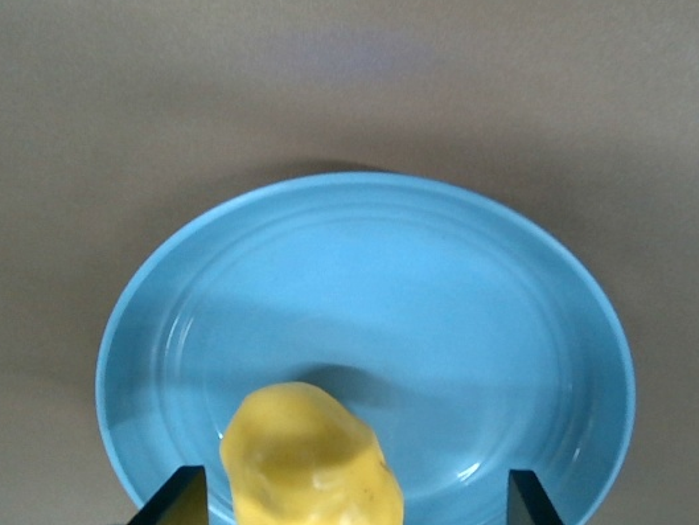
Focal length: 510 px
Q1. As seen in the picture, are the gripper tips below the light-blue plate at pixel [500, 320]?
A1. yes

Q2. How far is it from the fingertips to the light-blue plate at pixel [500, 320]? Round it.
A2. 0.08 meters

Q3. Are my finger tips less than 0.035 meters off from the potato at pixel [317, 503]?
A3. yes

